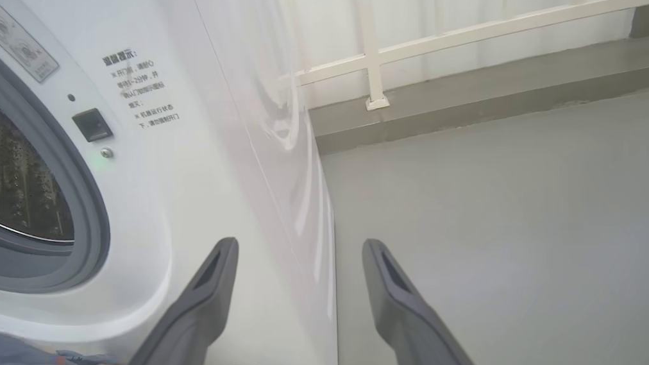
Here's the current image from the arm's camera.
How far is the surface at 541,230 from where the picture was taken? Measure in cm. About 63.7 centimetres
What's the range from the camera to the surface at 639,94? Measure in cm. About 96.7 centimetres
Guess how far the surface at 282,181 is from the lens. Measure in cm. About 34.8 centimetres
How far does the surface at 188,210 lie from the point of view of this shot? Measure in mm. About 240 millimetres
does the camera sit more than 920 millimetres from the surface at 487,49 Yes
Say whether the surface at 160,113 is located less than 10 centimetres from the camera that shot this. No
